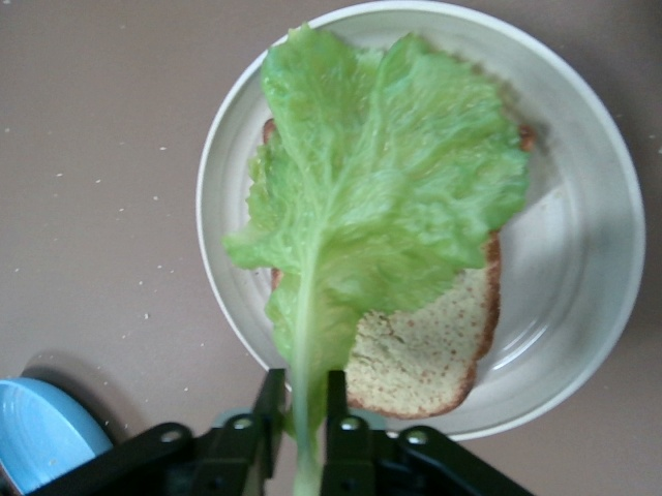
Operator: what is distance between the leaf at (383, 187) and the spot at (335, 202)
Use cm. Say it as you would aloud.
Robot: Two centimetres
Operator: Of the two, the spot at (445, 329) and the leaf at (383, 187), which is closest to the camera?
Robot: The leaf at (383, 187)
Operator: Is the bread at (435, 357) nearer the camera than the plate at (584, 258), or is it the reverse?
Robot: The plate
